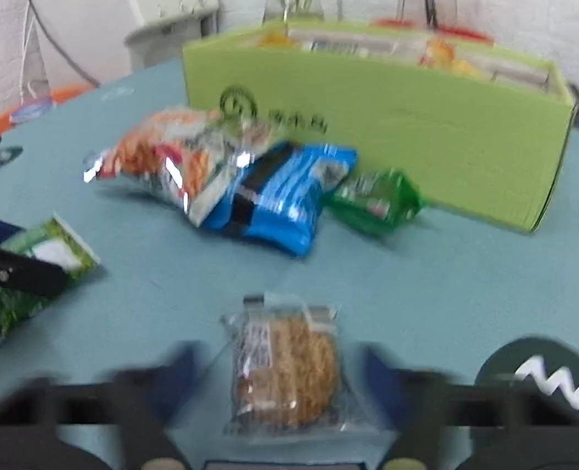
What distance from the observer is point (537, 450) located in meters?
0.052

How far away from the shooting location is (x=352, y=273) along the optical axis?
0.711ft

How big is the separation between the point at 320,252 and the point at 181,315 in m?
0.084

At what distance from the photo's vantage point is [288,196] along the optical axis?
0.770 feet

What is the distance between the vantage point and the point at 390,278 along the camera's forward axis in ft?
0.698

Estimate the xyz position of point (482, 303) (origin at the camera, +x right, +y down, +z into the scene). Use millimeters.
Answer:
(100, 35, 194)

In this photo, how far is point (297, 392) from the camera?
12.0cm

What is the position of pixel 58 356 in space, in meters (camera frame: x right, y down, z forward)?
(-0.114, 0.059, 0.174)

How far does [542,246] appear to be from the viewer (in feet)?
0.750

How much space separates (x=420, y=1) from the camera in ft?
1.758

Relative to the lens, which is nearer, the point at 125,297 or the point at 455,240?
the point at 125,297

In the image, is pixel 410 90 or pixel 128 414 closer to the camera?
pixel 128 414

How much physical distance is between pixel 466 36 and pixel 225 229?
53.2 cm

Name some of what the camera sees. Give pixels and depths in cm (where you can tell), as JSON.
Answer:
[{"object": "green box", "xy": [383, 126], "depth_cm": 25.2}, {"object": "clear-wrapped cookie", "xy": [286, 370]}, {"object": "green packet", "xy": [20, 305], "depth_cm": 18.2}, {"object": "bench", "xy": [466, 281], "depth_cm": 20.8}]

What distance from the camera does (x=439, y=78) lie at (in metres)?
0.216

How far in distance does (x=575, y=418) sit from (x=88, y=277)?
0.776 feet

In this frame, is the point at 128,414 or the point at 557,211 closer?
the point at 128,414

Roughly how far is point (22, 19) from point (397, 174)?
1.153 metres
